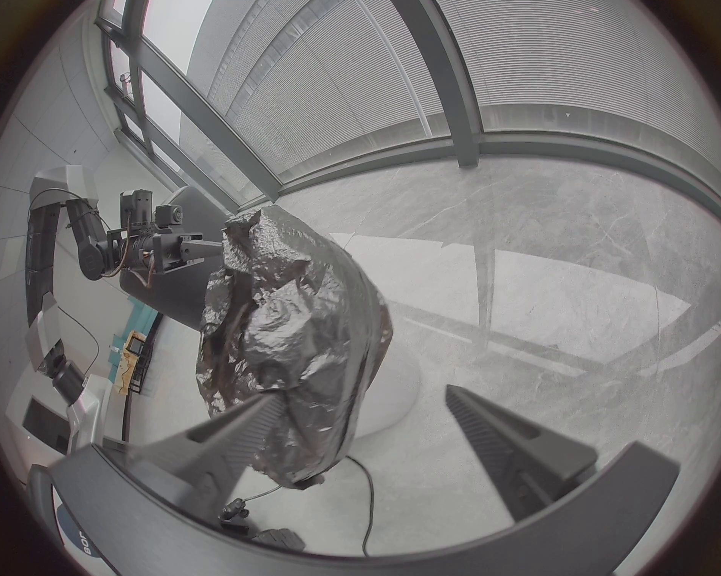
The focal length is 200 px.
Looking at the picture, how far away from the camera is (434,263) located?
0.414 metres

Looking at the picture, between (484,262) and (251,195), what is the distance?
229.5 centimetres

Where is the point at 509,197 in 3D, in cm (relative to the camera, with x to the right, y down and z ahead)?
(36.9, -22.5, 38.8)

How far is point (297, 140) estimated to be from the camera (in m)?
0.959

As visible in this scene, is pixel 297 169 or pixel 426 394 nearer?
pixel 426 394

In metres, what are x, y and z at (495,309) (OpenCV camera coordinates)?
(0.237, 0.037, 0.303)

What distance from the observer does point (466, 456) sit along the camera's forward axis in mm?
213

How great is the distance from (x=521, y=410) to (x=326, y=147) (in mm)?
1275

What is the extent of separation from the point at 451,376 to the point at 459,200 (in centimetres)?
44.0

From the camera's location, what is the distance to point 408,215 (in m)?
0.541

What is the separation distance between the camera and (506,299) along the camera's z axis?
29.7 cm

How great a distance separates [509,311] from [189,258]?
0.509 meters

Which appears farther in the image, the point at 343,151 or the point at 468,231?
the point at 343,151

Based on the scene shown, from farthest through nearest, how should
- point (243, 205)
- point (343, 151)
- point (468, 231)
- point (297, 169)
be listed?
point (243, 205) > point (297, 169) > point (343, 151) > point (468, 231)

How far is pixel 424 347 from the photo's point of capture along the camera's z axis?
341mm

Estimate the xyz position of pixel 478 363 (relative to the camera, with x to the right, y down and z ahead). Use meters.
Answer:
(0.193, 0.123, 0.281)

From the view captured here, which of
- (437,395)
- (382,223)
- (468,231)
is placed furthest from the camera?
(382,223)

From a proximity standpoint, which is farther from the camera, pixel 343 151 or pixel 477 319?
pixel 343 151

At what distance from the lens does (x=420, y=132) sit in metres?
0.644

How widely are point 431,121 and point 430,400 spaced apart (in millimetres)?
877

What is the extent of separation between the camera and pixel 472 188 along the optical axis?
465 millimetres

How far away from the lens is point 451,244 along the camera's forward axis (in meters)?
0.414

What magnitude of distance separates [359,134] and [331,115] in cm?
16.5
